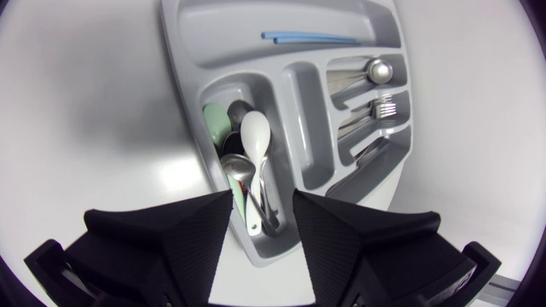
How far is pixel [310, 29] from me, looking through this camera? Reply in plain English.
Answer:
Pixel [310, 29] sits 20.8 centimetres from the camera.
How far do you reckon the organizer at [183, 67] is from the blue straw at [307, 35]? Reply in plain English.
Answer:
The distance of the organizer at [183, 67] from the blue straw at [307, 35] is about 15.4 centimetres.
the camera and the organizer at [183, 67] more than 15 centimetres apart? Return a boolean.
Answer:
false
how far is the white spoon at [255, 136] from pixel [286, 49] in real life
Reply in plain English.
Answer:
Going straight from pixel [286, 49] to the white spoon at [255, 136] covers 10.6 centimetres.
Find the distance between the white spoon at [255, 136] and the camera. Reply in plain English.
Answer:
The white spoon at [255, 136] has a depth from the camera of 16.5 centimetres.
Measure how far pixel [293, 92] and pixel [367, 8] are from each other. Reply in plain English.
Answer:
A string stretched from pixel [293, 92] to pixel [367, 8] would measure 21.3 centimetres.
How far into the scene is pixel [367, 8], counting from the camera? Reply in plain English.
Answer:
In this image, the depth of pixel [367, 8] is roughly 22.1 centimetres.
